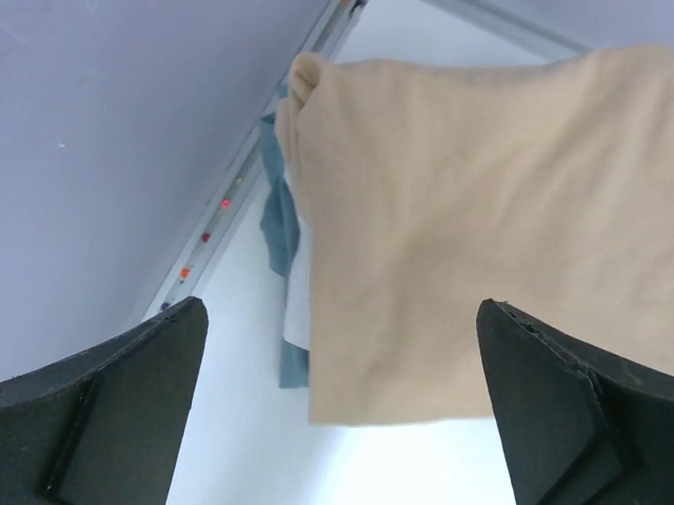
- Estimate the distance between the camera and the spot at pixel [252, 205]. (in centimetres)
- 41.1 centimeters
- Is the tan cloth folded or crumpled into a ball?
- It's folded and lying fairly flat.
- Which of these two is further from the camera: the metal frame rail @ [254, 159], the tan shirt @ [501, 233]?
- the metal frame rail
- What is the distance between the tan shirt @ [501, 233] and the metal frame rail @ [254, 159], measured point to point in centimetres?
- 24.7 centimeters
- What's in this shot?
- A tan piece of fabric lies over blue-grey and white cloth on a white surface, with two dark gripper fingers in the foreground.
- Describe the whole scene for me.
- The wrist camera looks at a white work surface holding a small stack of cloth, tan on top with blue-grey and white layers showing at the left. Metal rails run along the edges of the surface, with grey areas beyond them. Two dark gripper fingers come in from the bottom corners.
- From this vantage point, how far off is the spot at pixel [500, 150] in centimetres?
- 27.6 centimeters
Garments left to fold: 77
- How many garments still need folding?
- 77 garments are left to fold.
